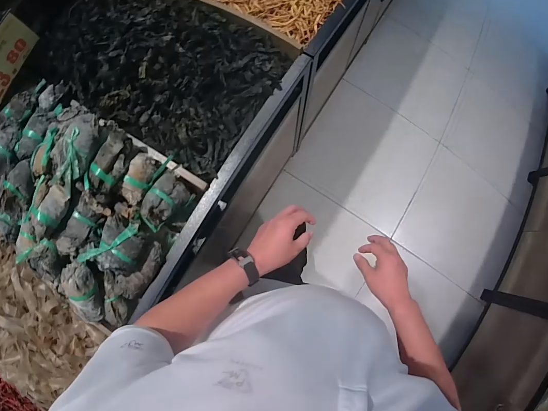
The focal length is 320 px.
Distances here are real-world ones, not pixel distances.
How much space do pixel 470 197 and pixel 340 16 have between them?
1.33 metres

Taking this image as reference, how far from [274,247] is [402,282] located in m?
0.25

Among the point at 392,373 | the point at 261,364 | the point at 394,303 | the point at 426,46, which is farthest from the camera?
the point at 426,46

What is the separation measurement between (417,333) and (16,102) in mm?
1019

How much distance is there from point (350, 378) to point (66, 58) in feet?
2.69

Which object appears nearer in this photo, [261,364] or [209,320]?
[261,364]

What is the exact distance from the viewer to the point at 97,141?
55.3cm

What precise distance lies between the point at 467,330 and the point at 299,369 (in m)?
1.63

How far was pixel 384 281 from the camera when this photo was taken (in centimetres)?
53.1

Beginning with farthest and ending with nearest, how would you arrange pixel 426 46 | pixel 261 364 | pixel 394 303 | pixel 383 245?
pixel 426 46 > pixel 383 245 > pixel 394 303 > pixel 261 364

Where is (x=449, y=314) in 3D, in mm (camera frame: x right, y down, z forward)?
(933, 566, 1423)

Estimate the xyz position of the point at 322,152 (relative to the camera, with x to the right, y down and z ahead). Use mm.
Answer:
(238, -259, 1532)

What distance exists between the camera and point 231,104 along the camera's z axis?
2.221 feet

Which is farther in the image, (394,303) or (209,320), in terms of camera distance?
(394,303)

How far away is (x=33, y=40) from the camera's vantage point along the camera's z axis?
0.57 m

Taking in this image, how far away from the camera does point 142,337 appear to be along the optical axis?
0.33 metres

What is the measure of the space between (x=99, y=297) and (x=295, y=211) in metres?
0.46

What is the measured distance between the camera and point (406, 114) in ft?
5.22

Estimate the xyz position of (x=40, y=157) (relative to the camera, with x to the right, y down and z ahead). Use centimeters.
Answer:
(-48.1, -10.4, 52.0)

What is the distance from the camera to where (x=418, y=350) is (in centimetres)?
46.3

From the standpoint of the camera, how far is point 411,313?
506mm

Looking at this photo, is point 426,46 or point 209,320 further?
point 426,46

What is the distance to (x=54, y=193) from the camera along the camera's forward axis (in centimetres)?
50.6
